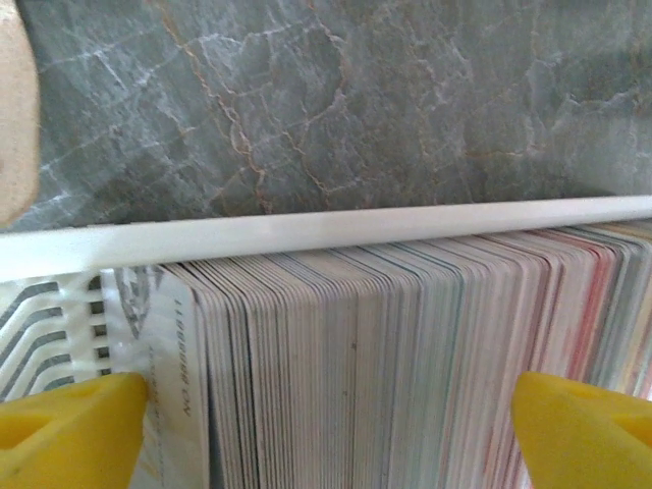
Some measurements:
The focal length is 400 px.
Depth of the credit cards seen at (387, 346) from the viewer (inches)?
~3.3 inches.
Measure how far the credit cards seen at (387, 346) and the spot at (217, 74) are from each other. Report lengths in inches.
~3.2 inches.
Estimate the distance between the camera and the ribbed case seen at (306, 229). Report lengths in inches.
~3.3 inches.
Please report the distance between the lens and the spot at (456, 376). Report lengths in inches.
~3.8 inches.
